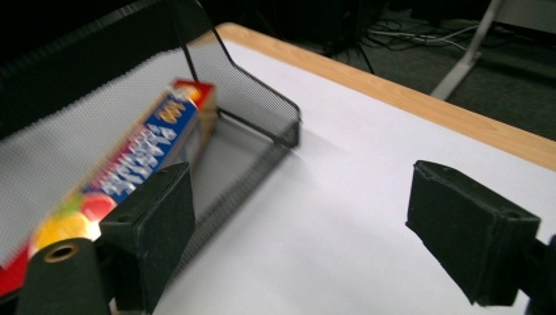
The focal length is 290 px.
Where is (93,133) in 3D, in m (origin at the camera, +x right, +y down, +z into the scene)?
(-0.266, -0.035, 0.409)

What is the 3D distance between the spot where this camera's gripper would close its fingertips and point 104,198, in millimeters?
164

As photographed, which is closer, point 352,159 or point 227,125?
point 352,159

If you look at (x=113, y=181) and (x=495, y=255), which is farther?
(x=113, y=181)

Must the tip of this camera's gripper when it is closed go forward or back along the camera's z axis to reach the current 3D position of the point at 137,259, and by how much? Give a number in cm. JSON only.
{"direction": "back", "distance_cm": 4.9}

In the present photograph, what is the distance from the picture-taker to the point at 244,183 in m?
0.28

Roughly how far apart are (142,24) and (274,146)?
0.18 meters

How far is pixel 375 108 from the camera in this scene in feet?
1.31

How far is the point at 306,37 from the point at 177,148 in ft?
5.26

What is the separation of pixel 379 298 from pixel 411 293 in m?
0.03

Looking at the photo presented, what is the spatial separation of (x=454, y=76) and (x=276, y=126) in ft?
4.76

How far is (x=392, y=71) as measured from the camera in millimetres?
1541

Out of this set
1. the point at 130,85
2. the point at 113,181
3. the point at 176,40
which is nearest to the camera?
the point at 113,181

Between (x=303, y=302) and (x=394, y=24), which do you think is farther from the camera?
(x=394, y=24)

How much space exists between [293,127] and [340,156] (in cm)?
7.9

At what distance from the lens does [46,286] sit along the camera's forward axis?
5.0cm

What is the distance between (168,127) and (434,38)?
187.2cm

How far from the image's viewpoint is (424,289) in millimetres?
252

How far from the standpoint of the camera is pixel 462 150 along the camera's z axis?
0.34 m

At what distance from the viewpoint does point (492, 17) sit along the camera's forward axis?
1.28 meters

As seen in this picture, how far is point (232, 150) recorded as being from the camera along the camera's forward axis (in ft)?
1.20

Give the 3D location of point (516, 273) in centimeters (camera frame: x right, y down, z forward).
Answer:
(5.6, 2.7, 6.6)

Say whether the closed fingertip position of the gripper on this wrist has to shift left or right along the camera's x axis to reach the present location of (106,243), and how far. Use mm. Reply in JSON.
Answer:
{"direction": "left", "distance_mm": 47}

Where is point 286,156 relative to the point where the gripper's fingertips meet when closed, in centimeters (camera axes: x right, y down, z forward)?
(0.2, -0.7, 24.2)

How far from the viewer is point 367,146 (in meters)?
0.36

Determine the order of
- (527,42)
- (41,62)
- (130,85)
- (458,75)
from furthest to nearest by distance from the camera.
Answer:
(527,42), (458,75), (130,85), (41,62)

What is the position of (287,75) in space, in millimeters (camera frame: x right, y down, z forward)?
(17, -132, 462)
